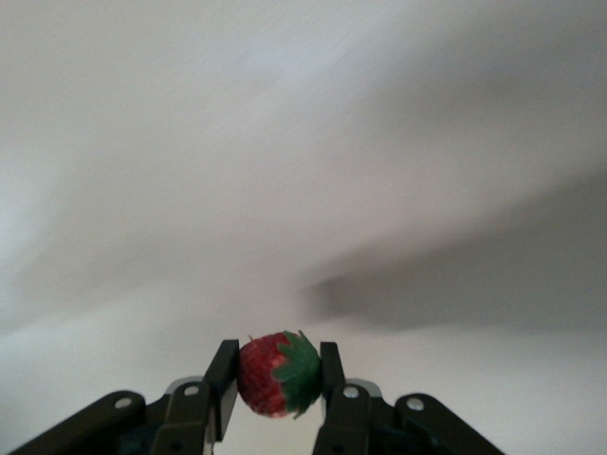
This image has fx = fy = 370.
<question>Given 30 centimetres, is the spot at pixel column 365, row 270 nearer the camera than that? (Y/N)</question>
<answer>Y</answer>
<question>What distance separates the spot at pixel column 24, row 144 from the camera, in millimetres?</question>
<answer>220 millimetres</answer>
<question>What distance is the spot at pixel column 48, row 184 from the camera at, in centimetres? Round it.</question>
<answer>23 centimetres</answer>
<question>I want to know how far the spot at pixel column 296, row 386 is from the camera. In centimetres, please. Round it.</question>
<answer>13 centimetres</answer>
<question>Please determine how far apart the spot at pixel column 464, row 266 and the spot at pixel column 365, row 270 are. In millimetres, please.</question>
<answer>45 millimetres</answer>
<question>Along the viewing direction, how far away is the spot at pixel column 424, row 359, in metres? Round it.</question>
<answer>0.19 metres</answer>
